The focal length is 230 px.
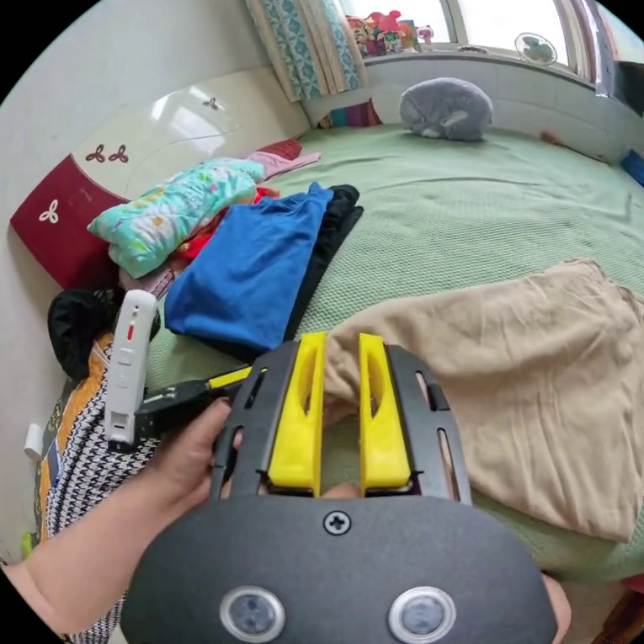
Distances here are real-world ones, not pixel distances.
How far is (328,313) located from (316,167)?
679 mm

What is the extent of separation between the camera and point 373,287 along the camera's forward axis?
0.317 metres

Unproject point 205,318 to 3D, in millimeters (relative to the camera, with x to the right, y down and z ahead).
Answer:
(-169, -7, 320)

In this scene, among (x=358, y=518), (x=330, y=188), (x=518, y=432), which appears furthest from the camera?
(x=330, y=188)

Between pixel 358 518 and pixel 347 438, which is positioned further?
pixel 347 438

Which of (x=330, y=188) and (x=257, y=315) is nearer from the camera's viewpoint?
(x=257, y=315)

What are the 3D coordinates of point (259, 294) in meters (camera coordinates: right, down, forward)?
(-0.083, -0.037, 0.305)

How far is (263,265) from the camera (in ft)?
1.077

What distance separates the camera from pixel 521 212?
0.315 meters

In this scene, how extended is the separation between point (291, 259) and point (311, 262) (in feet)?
0.100

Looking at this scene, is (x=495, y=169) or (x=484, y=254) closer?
(x=484, y=254)

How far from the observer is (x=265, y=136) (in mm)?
1040

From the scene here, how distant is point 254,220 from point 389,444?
16.55 inches

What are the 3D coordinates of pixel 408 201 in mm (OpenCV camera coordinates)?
(169, -246, 421)

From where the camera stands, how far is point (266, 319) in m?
0.287

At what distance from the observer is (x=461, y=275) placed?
0.281 m

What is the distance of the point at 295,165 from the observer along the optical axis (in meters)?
0.825

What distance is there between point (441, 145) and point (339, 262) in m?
0.761

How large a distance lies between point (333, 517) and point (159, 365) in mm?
473

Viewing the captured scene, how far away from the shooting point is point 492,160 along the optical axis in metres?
0.514

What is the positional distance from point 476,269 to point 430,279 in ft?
0.233

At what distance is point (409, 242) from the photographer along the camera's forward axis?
34.7 centimetres

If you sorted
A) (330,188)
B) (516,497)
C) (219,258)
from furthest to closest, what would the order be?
(330,188) > (219,258) > (516,497)
